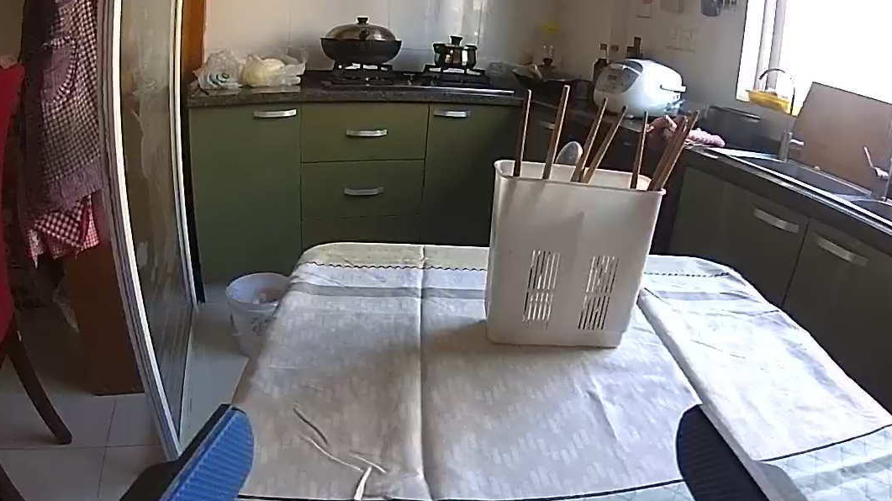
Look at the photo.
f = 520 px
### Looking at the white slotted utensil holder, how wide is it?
14.2 cm

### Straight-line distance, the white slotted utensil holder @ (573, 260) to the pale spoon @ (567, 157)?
9.9 cm

